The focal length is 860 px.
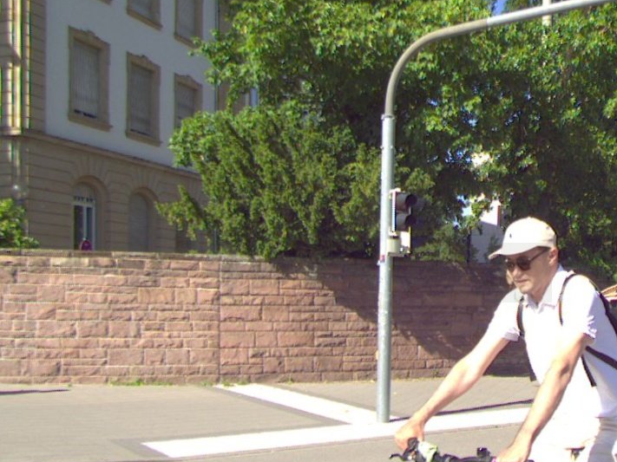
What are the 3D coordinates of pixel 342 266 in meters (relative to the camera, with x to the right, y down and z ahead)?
(0.68, 0.67, 16.86)

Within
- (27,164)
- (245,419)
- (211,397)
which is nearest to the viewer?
(245,419)

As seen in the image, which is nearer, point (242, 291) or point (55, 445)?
point (55, 445)

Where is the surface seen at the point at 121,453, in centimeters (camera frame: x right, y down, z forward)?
(-193, 227, 935)

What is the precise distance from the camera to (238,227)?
16.2 m

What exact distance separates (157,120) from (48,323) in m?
20.0

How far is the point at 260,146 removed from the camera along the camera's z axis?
16290mm

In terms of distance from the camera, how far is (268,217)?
50.8 ft

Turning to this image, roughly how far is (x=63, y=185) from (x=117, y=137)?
354 centimetres

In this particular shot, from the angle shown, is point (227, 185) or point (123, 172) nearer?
point (227, 185)

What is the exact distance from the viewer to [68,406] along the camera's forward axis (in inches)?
506

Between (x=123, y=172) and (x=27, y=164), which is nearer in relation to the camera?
(x=27, y=164)

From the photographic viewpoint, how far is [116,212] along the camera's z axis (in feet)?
106

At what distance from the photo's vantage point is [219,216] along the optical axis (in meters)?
16.9

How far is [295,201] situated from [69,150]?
54.9 feet

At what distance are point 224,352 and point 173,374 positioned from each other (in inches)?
38.2

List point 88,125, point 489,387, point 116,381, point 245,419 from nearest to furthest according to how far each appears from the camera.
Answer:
1. point 489,387
2. point 245,419
3. point 116,381
4. point 88,125

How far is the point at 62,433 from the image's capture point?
10346mm

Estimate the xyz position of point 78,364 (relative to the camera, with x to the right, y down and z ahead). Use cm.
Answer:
(-395, 229, 1583)

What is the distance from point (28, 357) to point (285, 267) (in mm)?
4675

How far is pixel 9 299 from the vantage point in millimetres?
15799

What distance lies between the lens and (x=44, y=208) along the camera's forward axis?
29.1 metres

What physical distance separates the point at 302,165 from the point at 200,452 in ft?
26.6
